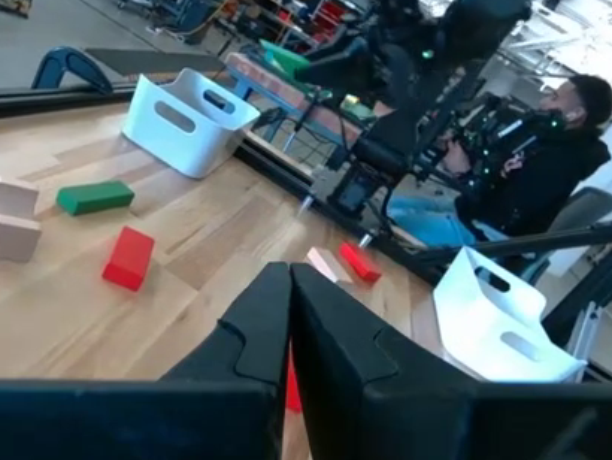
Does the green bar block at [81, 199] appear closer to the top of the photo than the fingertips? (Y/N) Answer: Y
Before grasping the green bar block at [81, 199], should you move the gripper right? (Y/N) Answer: N
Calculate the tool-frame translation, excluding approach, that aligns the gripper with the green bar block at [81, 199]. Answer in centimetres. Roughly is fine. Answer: Left by 16 cm, down by 9 cm
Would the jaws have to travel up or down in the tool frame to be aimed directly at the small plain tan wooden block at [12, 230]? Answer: Down
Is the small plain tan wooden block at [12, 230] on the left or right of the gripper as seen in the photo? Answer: Left
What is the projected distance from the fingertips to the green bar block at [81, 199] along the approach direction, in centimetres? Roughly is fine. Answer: 31 cm
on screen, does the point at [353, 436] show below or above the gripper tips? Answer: Below
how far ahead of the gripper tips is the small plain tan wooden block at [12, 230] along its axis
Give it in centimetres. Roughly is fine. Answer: 21 cm
